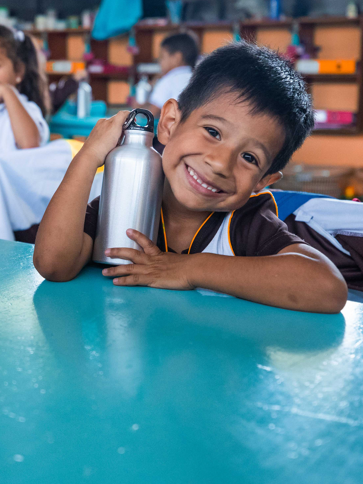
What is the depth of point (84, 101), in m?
3.318
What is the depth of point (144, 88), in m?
4.266
